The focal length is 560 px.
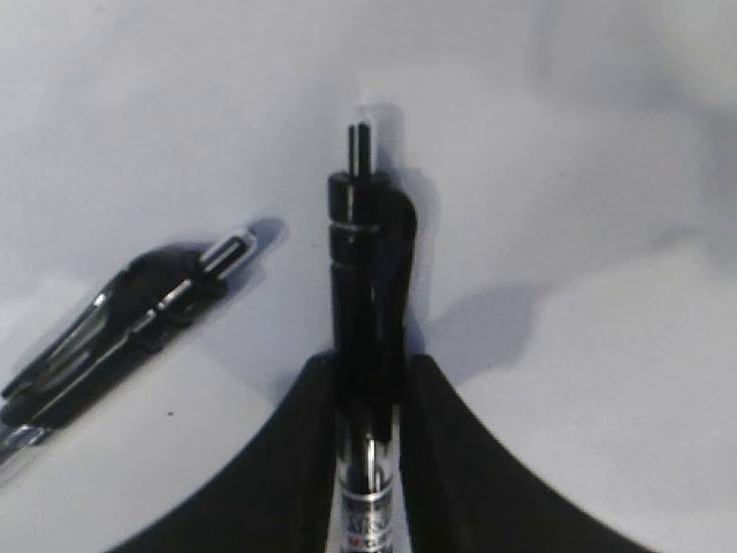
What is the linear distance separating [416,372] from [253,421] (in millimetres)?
40

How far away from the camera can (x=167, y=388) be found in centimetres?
11.8

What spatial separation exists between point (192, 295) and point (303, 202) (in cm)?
2.6

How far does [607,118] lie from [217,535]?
0.091 metres

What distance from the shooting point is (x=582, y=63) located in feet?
0.327

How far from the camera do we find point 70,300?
110mm

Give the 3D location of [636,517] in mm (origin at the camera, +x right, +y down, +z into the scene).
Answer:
(64, 63, 136)

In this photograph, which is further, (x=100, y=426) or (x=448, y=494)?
(x=100, y=426)

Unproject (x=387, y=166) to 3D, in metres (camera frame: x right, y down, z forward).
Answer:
(0.003, -0.016, 0.104)

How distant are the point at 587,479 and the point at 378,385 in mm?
59

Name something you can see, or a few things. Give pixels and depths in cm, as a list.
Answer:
- black pen [366, 346]: 10.7 cm

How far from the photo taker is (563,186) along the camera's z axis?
107 mm

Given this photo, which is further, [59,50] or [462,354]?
[462,354]

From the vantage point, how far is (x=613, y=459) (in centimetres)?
13.0

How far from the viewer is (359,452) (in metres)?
0.115

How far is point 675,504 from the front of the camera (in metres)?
0.135

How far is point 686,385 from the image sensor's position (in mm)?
124

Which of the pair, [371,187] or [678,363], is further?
[678,363]
